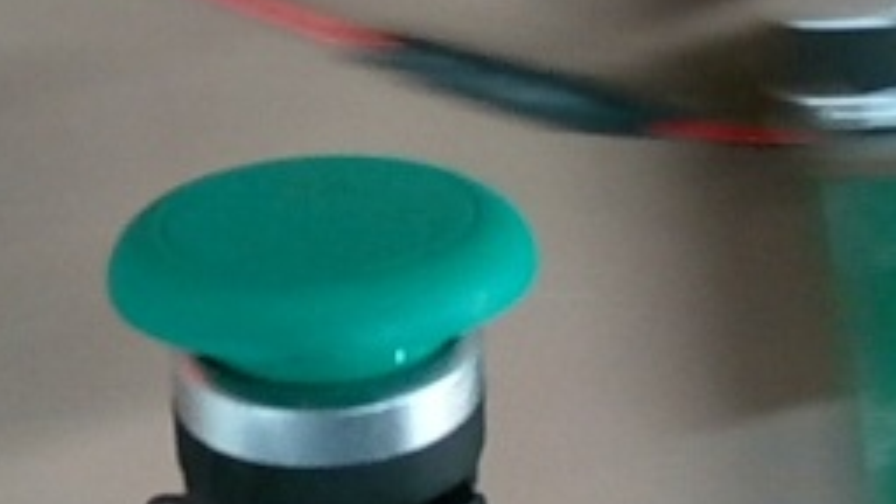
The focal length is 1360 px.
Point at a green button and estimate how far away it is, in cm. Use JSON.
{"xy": [306, 271], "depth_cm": 12.0}
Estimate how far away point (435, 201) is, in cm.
13.4
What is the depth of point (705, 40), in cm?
26.4
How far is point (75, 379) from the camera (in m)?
0.277
